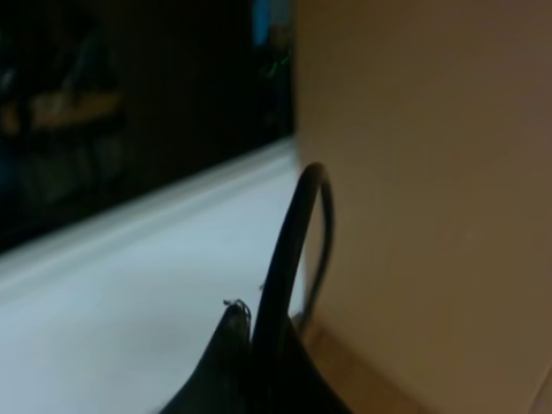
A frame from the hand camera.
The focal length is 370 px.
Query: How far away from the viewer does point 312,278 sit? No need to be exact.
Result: 0.79 metres.
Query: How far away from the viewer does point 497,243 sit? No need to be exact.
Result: 0.46 metres.
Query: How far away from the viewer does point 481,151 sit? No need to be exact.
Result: 0.43 metres.
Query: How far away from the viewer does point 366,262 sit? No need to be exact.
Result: 0.65 metres.
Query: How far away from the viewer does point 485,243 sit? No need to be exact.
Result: 0.47 metres.
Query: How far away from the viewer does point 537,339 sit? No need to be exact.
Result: 0.47 metres.
